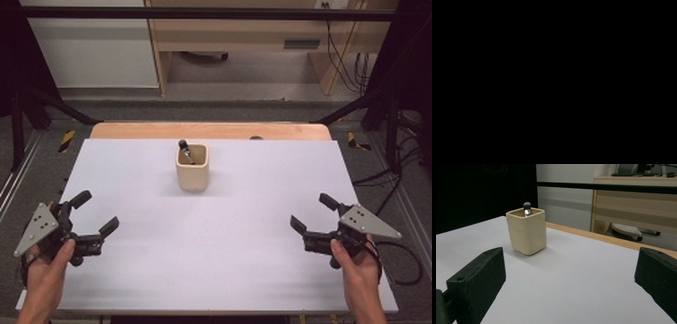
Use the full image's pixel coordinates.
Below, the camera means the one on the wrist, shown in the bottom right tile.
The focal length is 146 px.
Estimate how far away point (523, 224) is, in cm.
33.2
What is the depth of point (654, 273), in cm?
7.6
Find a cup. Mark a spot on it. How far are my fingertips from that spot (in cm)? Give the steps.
Where the fingertips would meet: pixel (568, 255), depth ≈ 11.2 cm
Cup: pixel (526, 230), depth ≈ 34.1 cm
Ahead = object depth − fingertip depth = 34.1 − 11.2 = 22.9 cm
Right of the fingertips ≈ -7.9 cm
Down from the fingertips ≈ -4.0 cm
Total distance = √(ahead² + right² + down²) = √(22.9² + (-7.9)² + (-4.0)²) = 24.6 cm
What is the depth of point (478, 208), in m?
1.169
